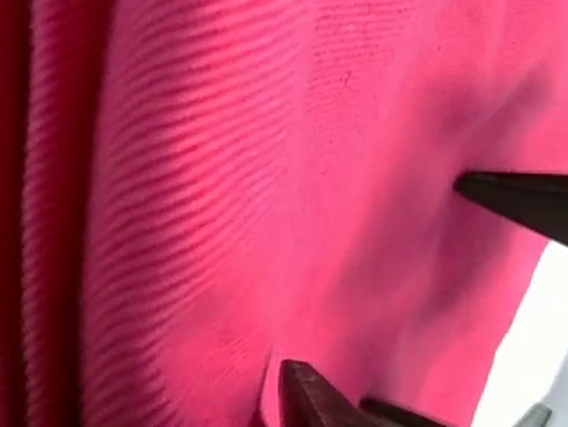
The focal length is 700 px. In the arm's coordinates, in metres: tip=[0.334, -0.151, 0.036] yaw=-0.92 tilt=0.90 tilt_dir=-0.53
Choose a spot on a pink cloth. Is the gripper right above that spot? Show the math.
Pink cloth: pixel (257, 64)
Where the gripper would land: (112, 340)
Gap right in the picture ≈ -0.016 m, after correcting for the viewing angle (in raw pixels, the point is right of the landing spot)
Gap up in the picture ≈ 0.074 m
Picture right, in the arm's axes = (cos(yaw), sin(yaw)) = (cos(-0.92), sin(-0.92)) = (0.606, -0.796)
Picture up, in the arm's axes = (-sin(yaw), cos(yaw)) = (0.796, 0.606)
Move = gap right × picture right + gap up × picture up = -0.016 × (0.606, -0.796) + 0.074 × (0.796, 0.606) = (0.049, 0.058) m
Goal = tip + move = (0.334, -0.151) + (0.049, 0.058) = (0.383, -0.093) m
Length of the move = √(0.049² + 0.058²) = 0.076 m
Lined up (within 0.02 m)? 0.076 ≥ 0.02, so no
